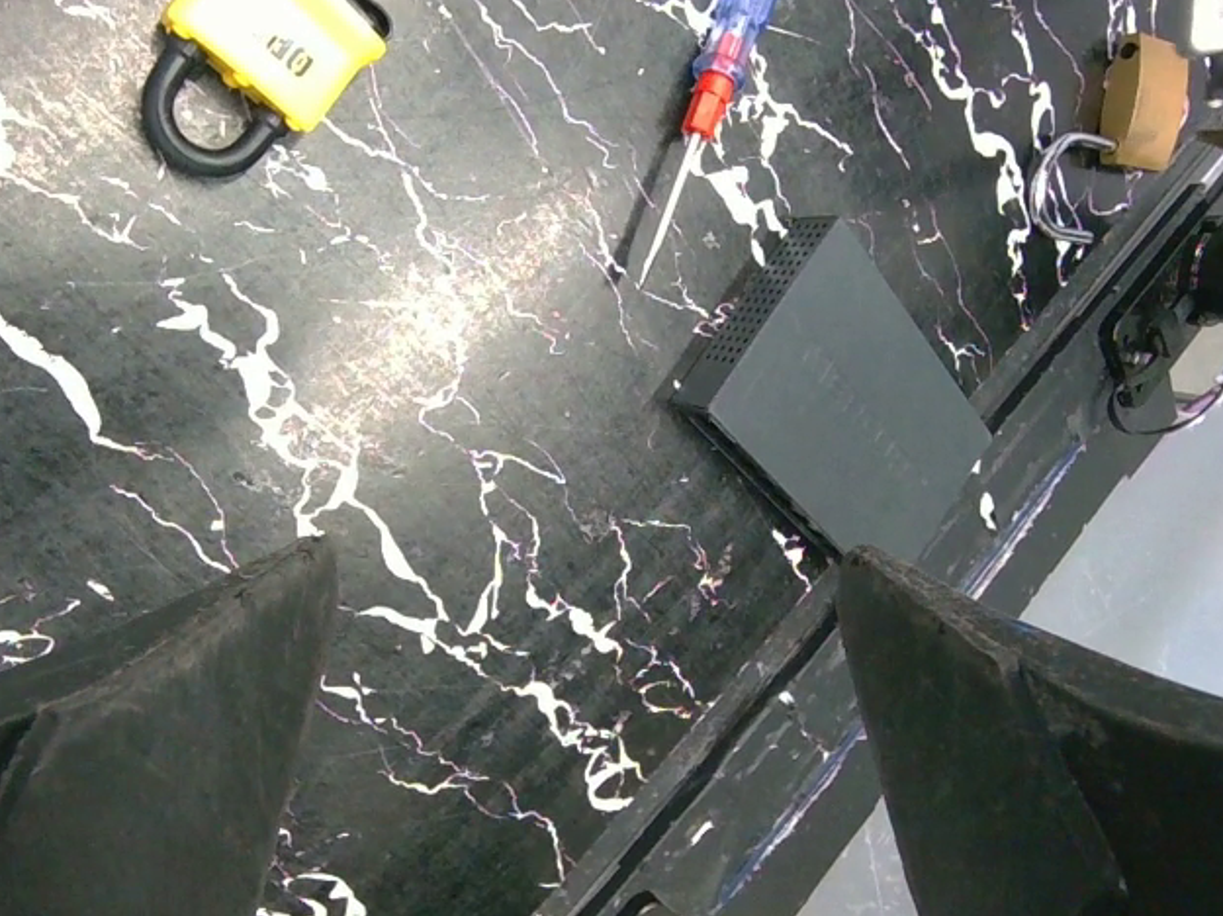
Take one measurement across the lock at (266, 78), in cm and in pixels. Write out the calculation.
Real size ≈ 5.4 cm
Edge pixels: (147, 78), (353, 78)
Size in the image = 353 - 147 = 206 px
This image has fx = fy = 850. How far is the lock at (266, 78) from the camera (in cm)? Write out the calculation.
Depth = focal length * real size / size in the image = 850 * 5.4 / 206 = 22.3 cm
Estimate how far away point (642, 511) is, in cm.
35.1
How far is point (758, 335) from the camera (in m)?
0.333
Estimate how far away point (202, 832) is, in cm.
10.0
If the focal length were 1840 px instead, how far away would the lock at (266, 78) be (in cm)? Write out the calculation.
Depth = focal length * real size / size in the image = 1840 * 5.4 / 206 = 48.2 cm
